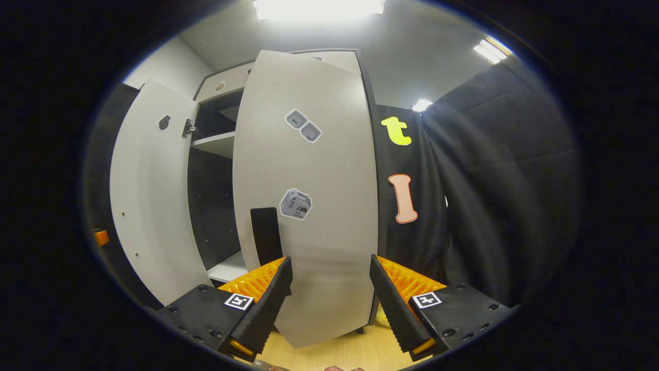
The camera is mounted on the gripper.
Need depth of pixel 335,270 from the camera.
~28.4 cm
Need depth of pixel 405,106 from the camera.
~112.6 cm
Need depth of pixel 395,234 from the camera.
~79.8 cm
Need depth of pixel 229,114 from the camera.
~44.2 cm
Need depth of pixel 311,125 from the camera.
~28.1 cm
